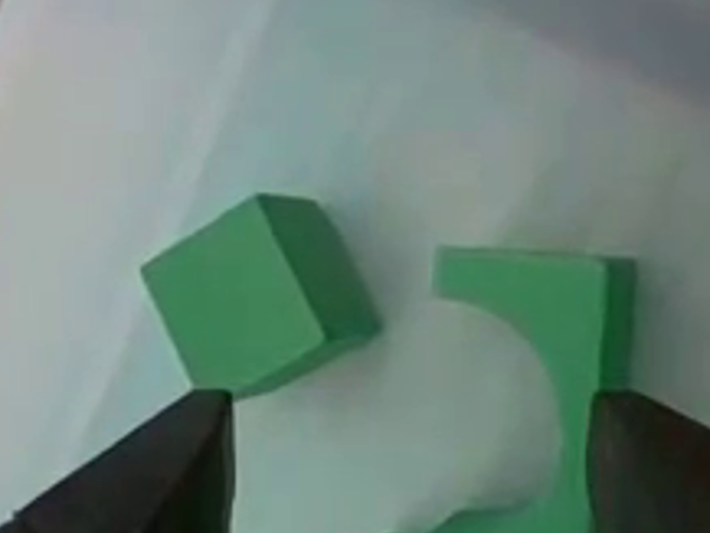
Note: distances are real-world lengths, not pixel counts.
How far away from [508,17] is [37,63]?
4.46 inches

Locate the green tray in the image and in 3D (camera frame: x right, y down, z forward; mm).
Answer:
(211,37), at (-32, -50, 232)

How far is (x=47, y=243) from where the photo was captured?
24.8cm

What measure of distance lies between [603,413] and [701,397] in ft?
0.338

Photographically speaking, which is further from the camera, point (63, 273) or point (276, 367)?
point (63, 273)

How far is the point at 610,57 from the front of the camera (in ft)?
0.660

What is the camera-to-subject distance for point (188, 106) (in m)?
0.234

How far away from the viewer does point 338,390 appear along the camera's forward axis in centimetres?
22.0

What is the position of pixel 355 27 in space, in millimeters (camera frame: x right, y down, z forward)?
(0, -49, 219)

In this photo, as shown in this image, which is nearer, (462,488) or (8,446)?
(462,488)

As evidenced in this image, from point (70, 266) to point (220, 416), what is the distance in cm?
15.9

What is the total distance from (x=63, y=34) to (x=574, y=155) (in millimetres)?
123

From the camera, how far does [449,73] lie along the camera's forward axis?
212 mm

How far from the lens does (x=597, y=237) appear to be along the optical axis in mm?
202

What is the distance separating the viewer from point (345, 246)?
8.64 inches

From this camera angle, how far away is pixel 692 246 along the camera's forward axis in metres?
0.196

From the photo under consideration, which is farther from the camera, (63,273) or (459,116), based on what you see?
(63,273)

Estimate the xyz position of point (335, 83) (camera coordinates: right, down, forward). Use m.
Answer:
(-0.005, -0.038, 0.221)
